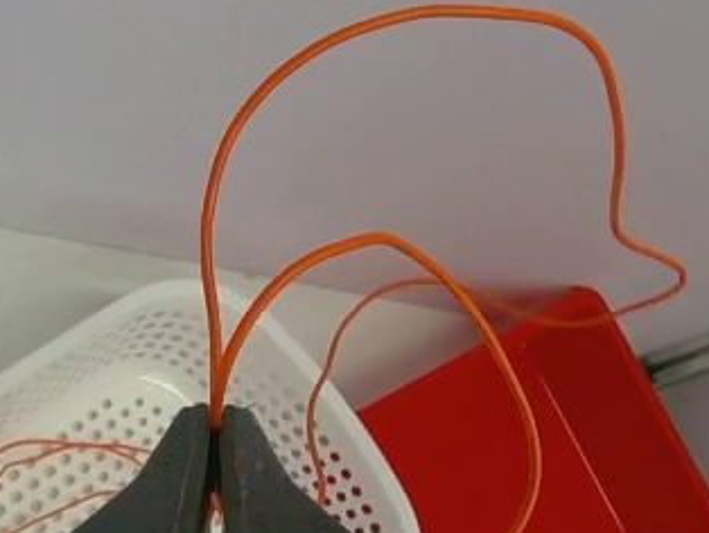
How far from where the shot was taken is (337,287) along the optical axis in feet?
2.156

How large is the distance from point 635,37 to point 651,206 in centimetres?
18.3

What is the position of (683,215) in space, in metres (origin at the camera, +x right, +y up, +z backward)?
(0.209, 0.032, -0.621)

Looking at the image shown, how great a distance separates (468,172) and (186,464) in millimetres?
438

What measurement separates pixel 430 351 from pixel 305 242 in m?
0.172

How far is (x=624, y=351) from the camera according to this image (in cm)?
72.1

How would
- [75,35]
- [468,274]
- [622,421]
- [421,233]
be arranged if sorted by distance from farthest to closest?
[622,421] → [468,274] → [421,233] → [75,35]

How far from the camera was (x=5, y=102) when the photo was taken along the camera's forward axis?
1.352 feet

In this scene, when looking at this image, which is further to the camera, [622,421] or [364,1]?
[622,421]

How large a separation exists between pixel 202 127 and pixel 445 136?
13.2 cm

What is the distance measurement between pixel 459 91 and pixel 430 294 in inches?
10.36

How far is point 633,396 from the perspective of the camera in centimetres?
72.5

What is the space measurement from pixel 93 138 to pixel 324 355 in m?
0.251

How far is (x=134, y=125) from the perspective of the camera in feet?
1.461

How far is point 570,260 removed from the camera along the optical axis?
668 millimetres

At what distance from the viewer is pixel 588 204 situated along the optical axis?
59.0cm

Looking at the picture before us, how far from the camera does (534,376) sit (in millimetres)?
758

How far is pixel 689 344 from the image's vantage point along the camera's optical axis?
867 mm

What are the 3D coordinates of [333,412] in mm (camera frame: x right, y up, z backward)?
(-16, -84, -507)

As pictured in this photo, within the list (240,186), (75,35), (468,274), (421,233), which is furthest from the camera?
(468,274)

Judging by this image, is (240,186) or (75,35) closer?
(75,35)

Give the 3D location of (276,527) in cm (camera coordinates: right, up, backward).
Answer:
(-0.9, -2.7, -9.1)

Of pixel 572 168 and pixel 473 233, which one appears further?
pixel 473 233
